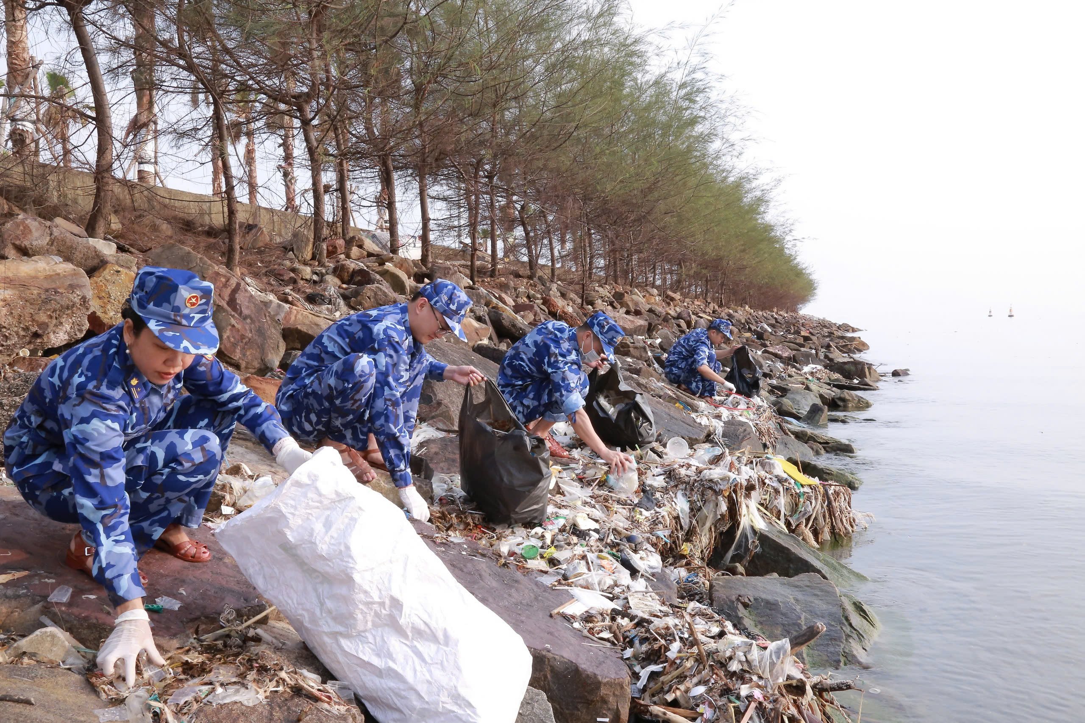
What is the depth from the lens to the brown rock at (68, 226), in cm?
652.0
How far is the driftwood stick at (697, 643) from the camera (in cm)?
303.3
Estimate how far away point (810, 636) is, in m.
3.21
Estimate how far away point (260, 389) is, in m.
4.73
